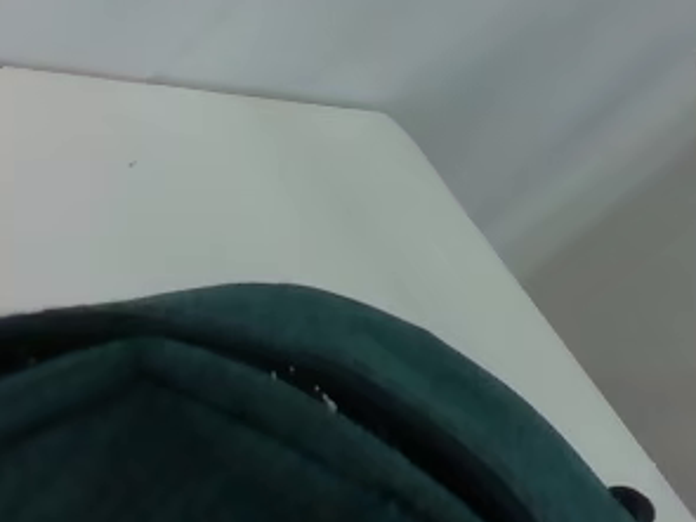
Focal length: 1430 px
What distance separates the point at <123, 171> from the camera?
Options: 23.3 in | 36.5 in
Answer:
23.3 in
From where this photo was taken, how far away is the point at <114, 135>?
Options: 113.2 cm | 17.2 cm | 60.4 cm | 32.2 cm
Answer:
60.4 cm
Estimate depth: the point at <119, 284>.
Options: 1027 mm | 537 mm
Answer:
537 mm
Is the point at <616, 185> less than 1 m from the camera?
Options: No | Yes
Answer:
No
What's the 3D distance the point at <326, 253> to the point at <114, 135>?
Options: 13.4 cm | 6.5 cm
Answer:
13.4 cm
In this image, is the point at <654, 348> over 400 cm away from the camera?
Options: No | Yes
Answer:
No
